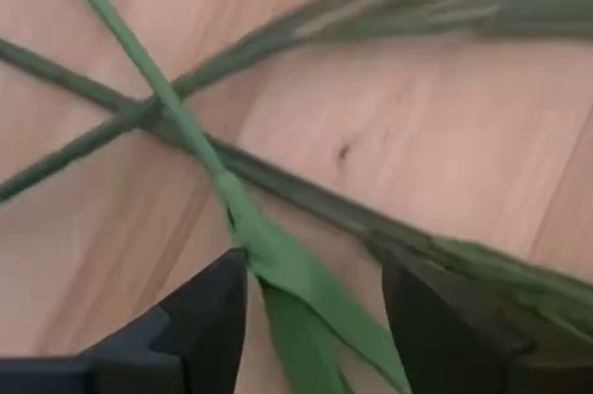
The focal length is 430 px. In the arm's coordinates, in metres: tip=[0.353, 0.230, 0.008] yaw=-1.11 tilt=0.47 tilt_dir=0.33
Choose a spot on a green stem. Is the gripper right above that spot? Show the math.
Green stem: at (289, 274)
Going straight down, the gripper lands at: (314, 270)
Offset right in the image ≈ -0.006 m
Offset up in the image ≈ -0.001 m
Image right, in the arm's axes = (cos(yaw), sin(yaw)) = (cos(-1.11), sin(-1.11)) = (0.445, -0.896)
Image up, in the arm's axes = (-sin(yaw), cos(yaw)) = (0.896, 0.445)
Move = offset right × image right + offset up × image up = -0.006 × (0.445, -0.896) + (-0.001) × (0.896, 0.445) = (-0.004, 0.005) m
Target = tip + move = (0.353, 0.230) + (-0.004, 0.005) = (0.349, 0.235) m
Length of the move = √((-0.004)² + 0.005²) = 0.006 m
Lined up (within 0.02 m)? 0.006 < 0.02, so yes
